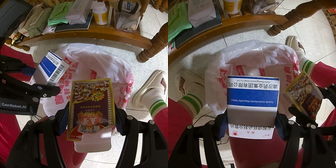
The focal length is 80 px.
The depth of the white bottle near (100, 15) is 18 cm.
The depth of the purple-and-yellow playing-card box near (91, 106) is 9 cm.
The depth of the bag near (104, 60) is 19 cm.
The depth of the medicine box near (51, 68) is 12 cm.
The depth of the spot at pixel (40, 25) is 26 cm.
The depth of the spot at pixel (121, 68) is 18 cm.
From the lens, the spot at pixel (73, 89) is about 11 cm away.
